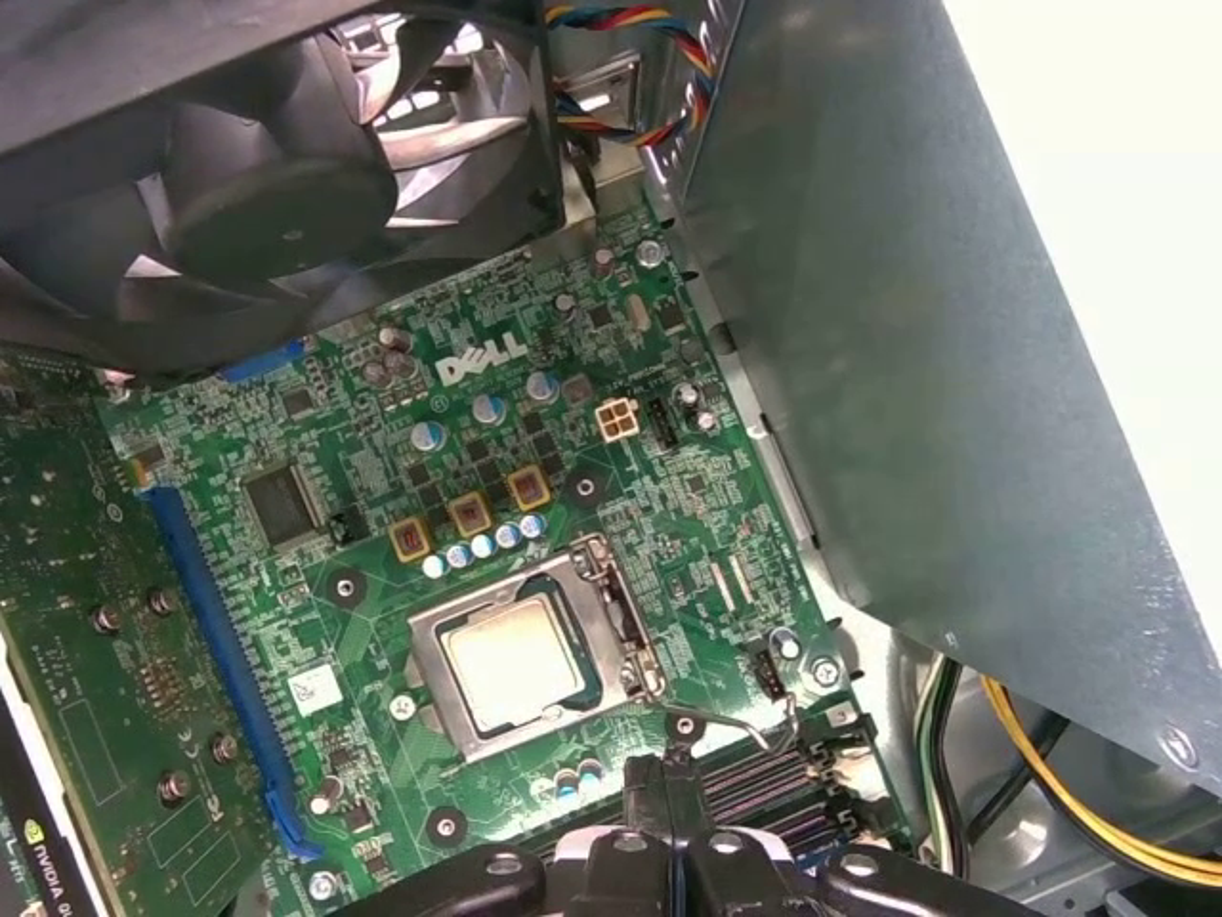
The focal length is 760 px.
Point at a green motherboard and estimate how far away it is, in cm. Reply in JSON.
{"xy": [485, 514], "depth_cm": 21.3}
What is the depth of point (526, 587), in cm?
21.6
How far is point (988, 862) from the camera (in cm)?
23.2
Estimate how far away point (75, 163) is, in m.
0.10
